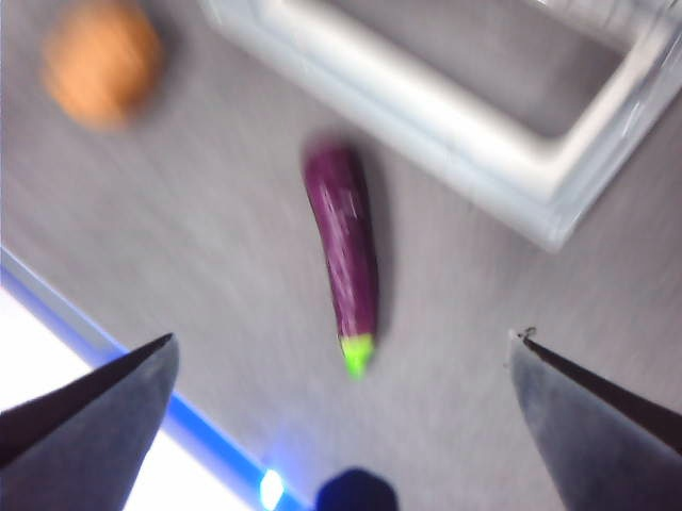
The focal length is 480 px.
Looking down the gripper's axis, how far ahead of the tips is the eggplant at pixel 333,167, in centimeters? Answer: 22.1
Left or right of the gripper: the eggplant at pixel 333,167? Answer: left
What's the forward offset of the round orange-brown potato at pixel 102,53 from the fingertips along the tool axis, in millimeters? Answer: 249
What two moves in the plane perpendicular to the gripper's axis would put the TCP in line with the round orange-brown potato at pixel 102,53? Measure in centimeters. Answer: 17.1 to the left; 8.1 up
